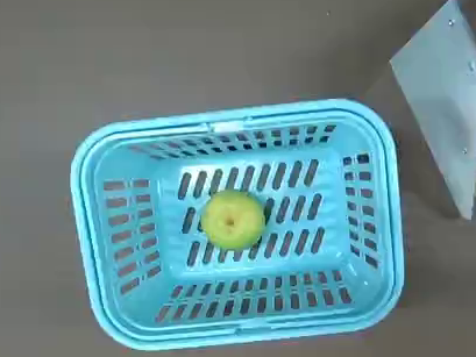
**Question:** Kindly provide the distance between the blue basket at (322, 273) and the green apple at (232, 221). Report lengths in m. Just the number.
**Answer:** 0.144

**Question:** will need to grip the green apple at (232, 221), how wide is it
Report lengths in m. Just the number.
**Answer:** 0.079

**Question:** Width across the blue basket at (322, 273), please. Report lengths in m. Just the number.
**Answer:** 0.321

